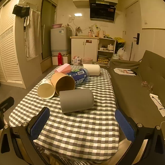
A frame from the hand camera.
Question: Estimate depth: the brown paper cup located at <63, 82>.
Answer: approx. 33.7 centimeters

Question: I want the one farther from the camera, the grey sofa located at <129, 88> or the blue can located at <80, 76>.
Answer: the grey sofa

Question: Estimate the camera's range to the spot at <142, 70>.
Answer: approx. 90.5 centimeters

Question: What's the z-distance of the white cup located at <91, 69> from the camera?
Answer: approx. 44.6 centimeters

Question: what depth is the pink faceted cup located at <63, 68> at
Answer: approx. 44.6 centimeters

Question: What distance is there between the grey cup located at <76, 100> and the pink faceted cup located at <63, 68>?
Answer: approx. 27.8 centimeters

